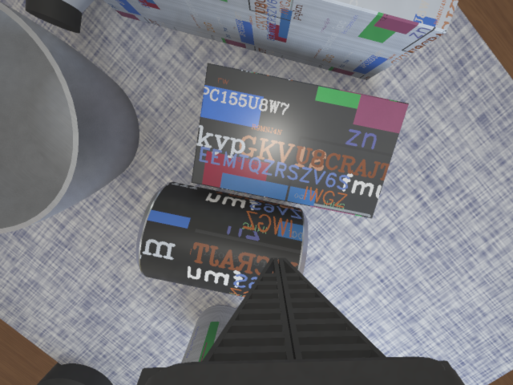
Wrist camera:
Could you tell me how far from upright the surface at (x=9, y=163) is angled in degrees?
About 11 deg
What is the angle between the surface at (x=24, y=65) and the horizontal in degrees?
About 78 deg
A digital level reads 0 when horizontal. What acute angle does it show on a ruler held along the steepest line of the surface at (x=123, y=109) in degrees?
About 79 deg
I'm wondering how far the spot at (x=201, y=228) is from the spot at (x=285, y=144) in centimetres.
About 8 centimeters
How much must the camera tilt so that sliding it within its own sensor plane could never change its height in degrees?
About 13 deg
